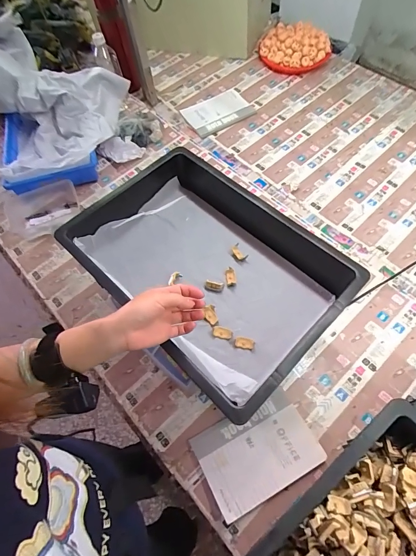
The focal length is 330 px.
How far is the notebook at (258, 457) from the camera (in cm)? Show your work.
Edge pixels: (207, 483), (306, 423)
Actual span ≈ 20.2 cm
Span in pixels = sqrt((306 - 207)^2 + (483 - 423)^2) = 116 px
Distance from the camera = focal length * actual span / span in pixels = 330 * 20.2 / 116 = 57.5 cm
